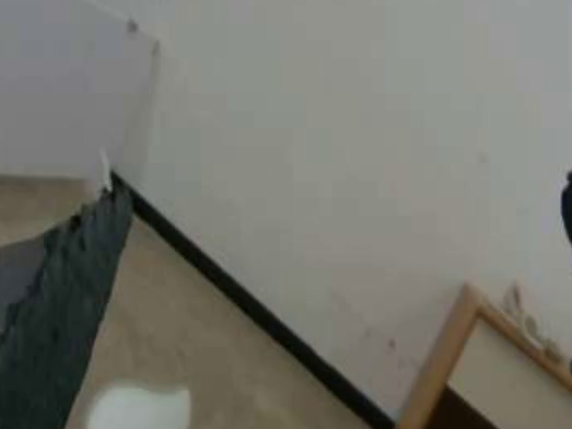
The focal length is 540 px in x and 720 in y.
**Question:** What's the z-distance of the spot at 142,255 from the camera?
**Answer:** 152 cm.

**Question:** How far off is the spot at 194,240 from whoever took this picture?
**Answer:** 168 cm.

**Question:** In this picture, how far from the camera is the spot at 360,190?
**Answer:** 158 cm.

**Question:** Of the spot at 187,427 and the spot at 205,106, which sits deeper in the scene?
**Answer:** The spot at 205,106.

